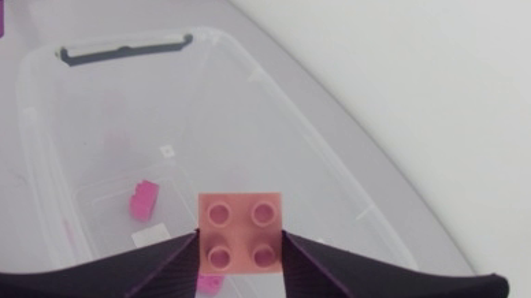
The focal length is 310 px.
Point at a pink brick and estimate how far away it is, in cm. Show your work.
Position in the image: (240, 216)
Endpoints: (239, 194), (241, 272)
Span in the image = √((241 - 239)² + (272 - 194)²) = 78 px
True span ≈ 2.8 cm
Depth = focal length × true span / span in the image = 310 × 2.8 / 78 = 11.1 cm
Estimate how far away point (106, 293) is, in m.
0.04
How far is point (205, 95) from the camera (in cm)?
30.3
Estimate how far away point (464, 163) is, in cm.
44.2
